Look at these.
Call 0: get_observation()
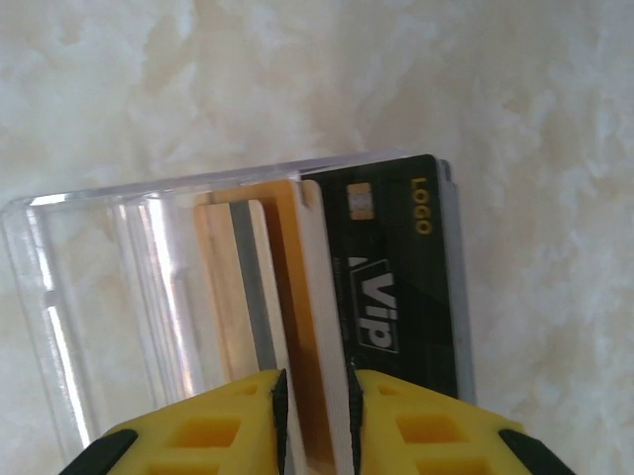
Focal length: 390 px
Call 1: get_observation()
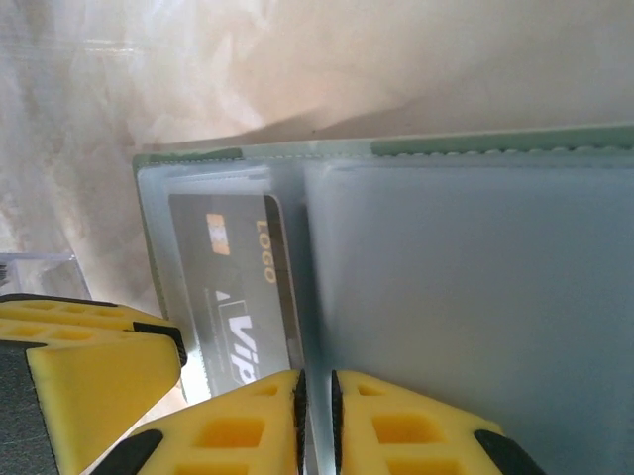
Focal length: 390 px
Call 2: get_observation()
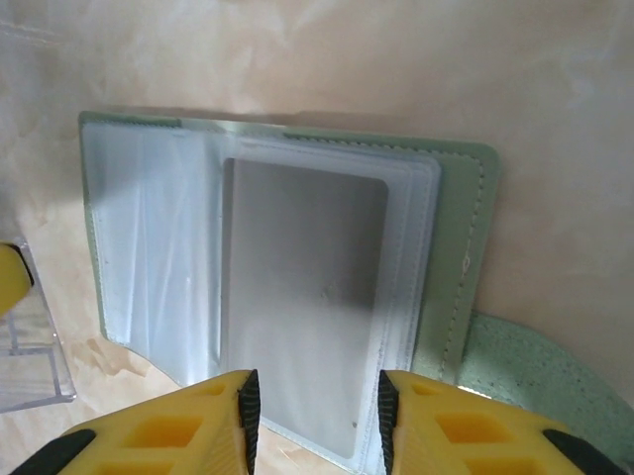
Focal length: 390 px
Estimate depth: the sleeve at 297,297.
About 4.6 inches

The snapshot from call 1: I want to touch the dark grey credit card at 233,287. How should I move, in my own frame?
Left 0.9 inches, then up 0.5 inches, then forward 0.9 inches

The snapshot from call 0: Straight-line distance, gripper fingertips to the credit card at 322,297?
About 0.9 inches

